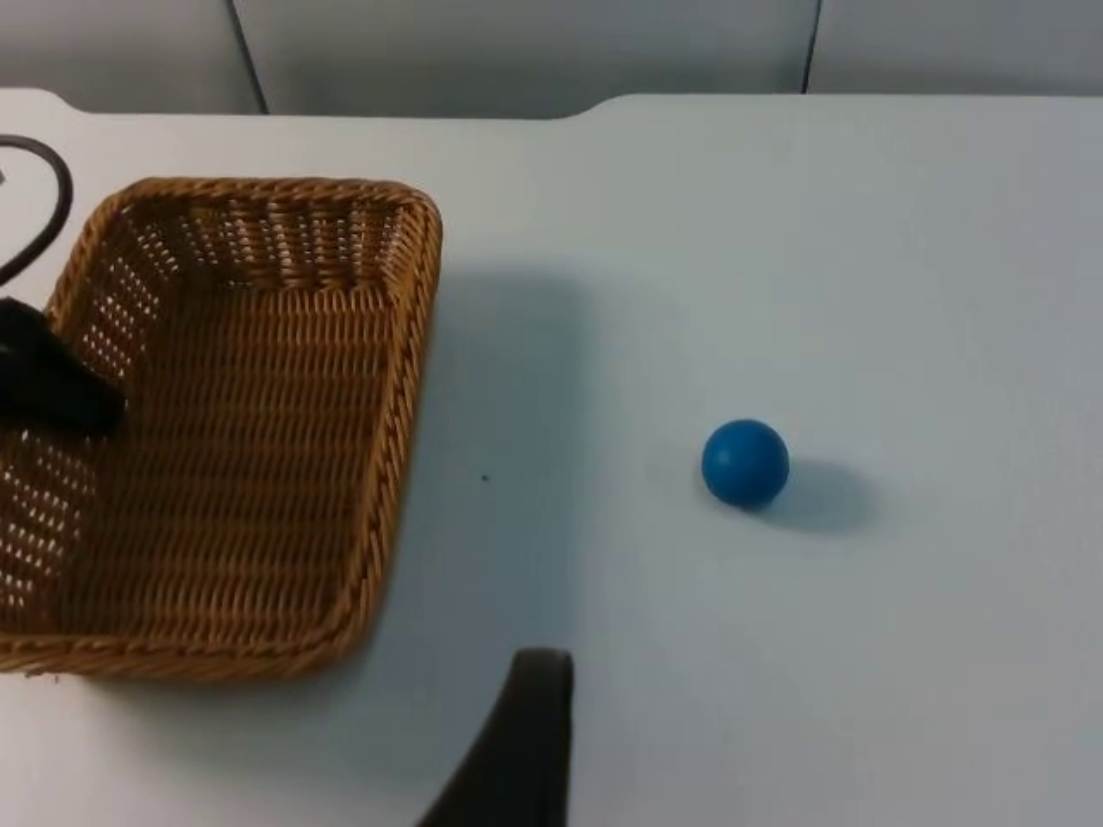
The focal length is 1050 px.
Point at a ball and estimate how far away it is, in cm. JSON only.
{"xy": [743, 464], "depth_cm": 50.0}
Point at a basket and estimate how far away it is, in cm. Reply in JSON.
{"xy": [407, 378], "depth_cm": 50.3}
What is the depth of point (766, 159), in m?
0.675
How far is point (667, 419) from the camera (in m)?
0.559
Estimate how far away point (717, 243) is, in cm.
63.3
